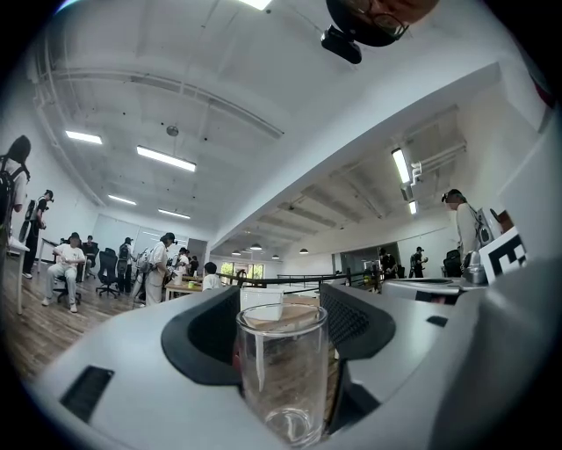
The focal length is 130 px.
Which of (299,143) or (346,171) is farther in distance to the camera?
(346,171)

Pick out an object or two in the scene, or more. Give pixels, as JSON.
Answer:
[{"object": "basket", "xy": [262, 301]}, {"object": "cup", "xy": [281, 377]}]

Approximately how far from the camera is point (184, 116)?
1.869 meters

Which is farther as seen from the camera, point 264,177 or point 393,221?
point 393,221

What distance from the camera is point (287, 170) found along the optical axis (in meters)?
1.782

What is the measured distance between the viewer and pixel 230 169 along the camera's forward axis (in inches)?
137.18

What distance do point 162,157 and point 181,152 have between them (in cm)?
115.4

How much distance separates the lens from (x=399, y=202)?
14.336ft

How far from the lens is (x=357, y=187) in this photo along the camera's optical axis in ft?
11.960

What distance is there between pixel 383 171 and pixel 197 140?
482.1cm

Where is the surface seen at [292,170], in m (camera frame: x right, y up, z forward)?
(0.185, 0.679, 1.675)

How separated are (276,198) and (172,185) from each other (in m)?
4.430

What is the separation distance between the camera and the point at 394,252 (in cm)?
504.7

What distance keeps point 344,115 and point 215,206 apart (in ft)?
18.419

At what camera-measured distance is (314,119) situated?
1542 millimetres

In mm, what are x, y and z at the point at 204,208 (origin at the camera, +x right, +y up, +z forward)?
(-3470, 643, 5701)

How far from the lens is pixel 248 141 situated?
2654 millimetres

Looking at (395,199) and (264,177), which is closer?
(264,177)
